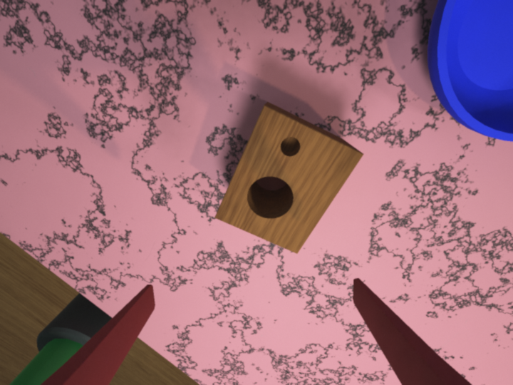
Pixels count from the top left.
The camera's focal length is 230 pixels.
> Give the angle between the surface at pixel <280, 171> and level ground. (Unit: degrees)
~0 degrees.
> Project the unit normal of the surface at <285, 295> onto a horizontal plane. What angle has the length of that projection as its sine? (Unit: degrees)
~0 degrees.
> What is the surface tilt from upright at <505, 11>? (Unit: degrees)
~90 degrees.
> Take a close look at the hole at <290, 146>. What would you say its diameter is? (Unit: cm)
~1.1cm.
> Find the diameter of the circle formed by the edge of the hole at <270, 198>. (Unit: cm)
~3.0cm.
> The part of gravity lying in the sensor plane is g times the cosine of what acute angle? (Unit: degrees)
~66 degrees.
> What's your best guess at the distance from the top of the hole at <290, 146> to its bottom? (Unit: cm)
~1.1cm.
